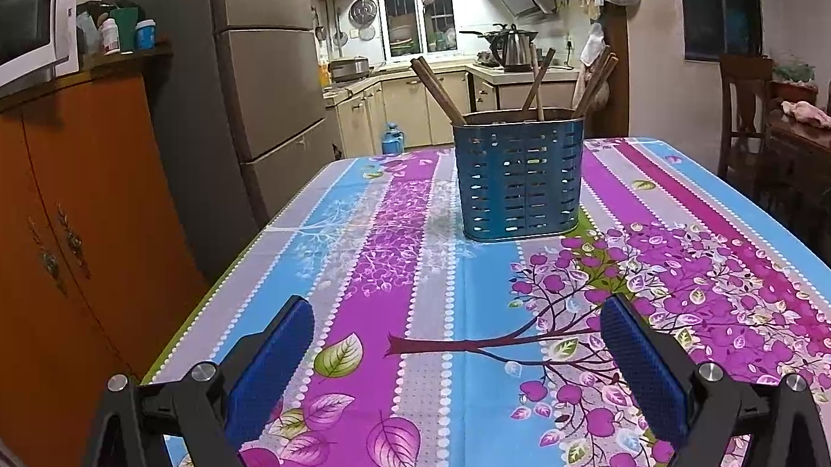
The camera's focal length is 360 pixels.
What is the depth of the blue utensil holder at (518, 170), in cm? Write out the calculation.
Actual size ≈ 14.3 cm
Edge pixels: (458, 178), (580, 170)
Size in the image = √((580 − 458)² + (178 − 170)²) = 122 px
Depth = focal length × actual size ÷ size in the image = 360 × 14.3 ÷ 122 = 42.2 cm
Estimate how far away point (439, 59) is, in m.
3.336
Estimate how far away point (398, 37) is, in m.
3.417
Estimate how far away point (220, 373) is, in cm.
6.1
